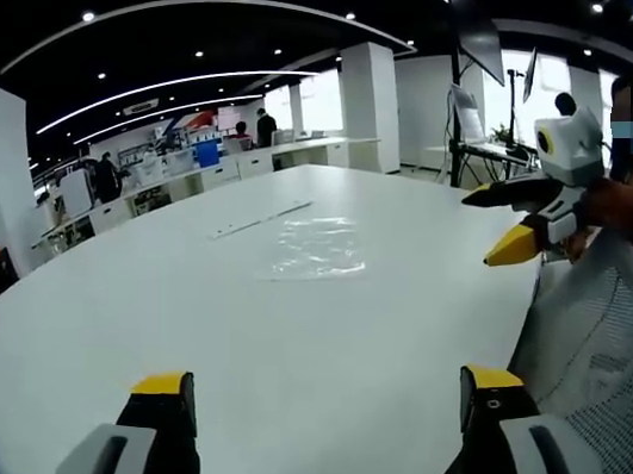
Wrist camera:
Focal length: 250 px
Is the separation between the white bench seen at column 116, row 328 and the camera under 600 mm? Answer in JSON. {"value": true}
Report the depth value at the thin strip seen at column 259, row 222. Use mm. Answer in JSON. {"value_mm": 627}
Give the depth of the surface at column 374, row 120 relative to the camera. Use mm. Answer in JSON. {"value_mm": 3879}
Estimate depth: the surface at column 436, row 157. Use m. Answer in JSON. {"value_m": 4.119}
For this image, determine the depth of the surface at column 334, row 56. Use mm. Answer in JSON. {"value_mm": 4343}
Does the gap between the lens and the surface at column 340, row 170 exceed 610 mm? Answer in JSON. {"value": true}
